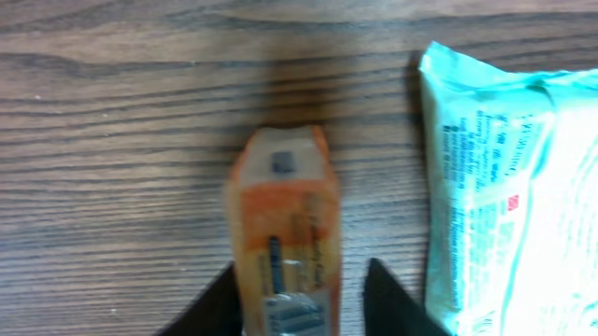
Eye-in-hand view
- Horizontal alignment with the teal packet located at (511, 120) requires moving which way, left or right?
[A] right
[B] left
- [A] right
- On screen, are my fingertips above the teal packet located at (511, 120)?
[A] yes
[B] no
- [B] no
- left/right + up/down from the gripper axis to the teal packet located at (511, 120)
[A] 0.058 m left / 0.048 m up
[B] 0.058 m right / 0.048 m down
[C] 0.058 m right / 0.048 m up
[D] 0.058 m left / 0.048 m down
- [C] 0.058 m right / 0.048 m up
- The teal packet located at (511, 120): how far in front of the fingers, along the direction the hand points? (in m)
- 0.008 m
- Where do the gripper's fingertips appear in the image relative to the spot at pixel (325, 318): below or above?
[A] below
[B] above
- [B] above
